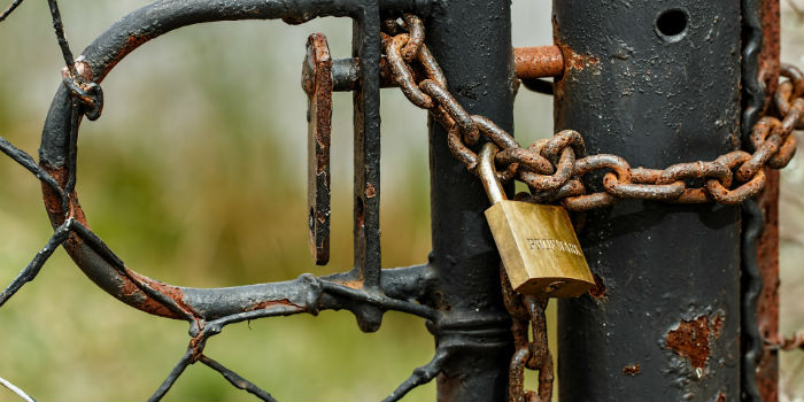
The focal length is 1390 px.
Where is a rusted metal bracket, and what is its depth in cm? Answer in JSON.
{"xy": [318, 141], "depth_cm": 63.6}
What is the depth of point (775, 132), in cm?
67.5
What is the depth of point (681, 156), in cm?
65.8
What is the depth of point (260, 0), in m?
0.624
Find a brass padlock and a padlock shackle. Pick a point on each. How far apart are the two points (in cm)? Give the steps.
Brass padlock: pixel (533, 240), depth: about 62.8 cm
Padlock shackle: pixel (489, 174), depth: about 63.5 cm
Offset across the image: about 3.6 cm
Depth offset = 63.5 - 62.8 = 0.7 cm
Total distance = sqrt(offset across the image^2 + depth offset^2) = sqrt(3.6^2 + 0.7^2) = 3.7 cm
